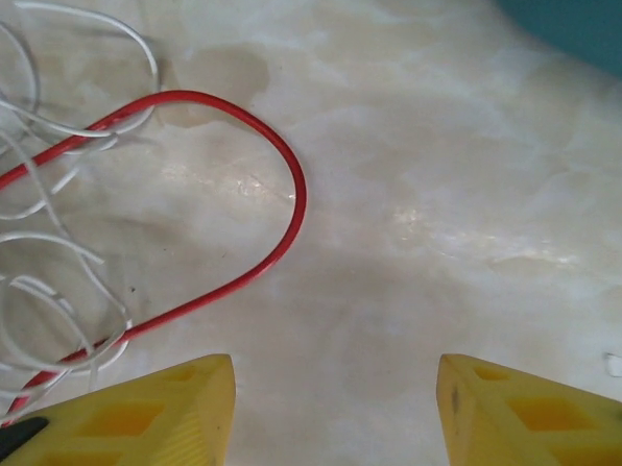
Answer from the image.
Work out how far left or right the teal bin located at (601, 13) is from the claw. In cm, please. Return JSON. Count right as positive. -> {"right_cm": 6.1}
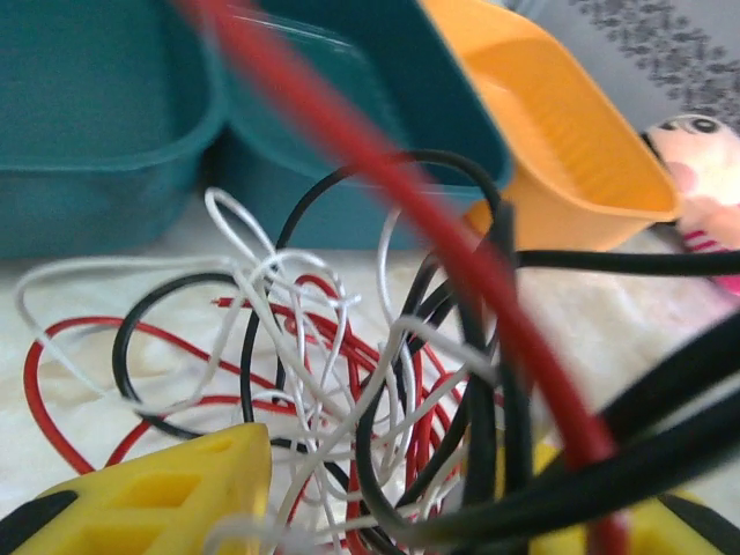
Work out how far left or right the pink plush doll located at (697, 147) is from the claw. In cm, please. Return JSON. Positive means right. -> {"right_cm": 26.6}
